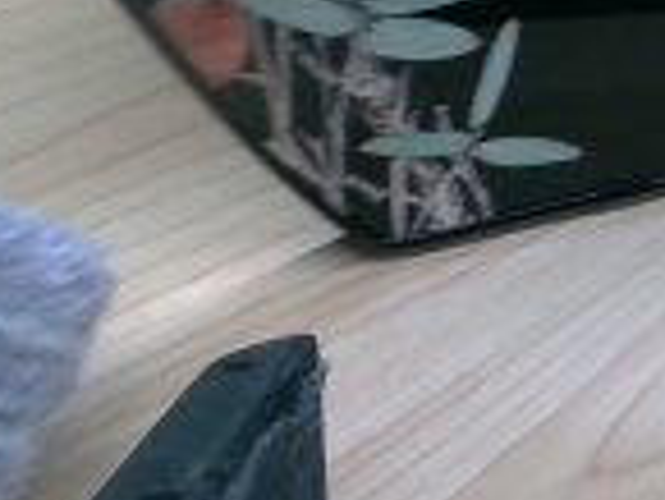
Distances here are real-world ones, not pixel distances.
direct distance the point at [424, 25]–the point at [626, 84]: 4.1 cm.
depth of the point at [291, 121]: 16.3 cm.
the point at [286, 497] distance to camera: 8.6 cm.
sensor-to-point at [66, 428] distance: 15.8 cm.
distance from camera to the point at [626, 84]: 17.2 cm.
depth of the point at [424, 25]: 15.6 cm.
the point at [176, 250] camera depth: 18.6 cm.
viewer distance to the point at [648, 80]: 17.3 cm.
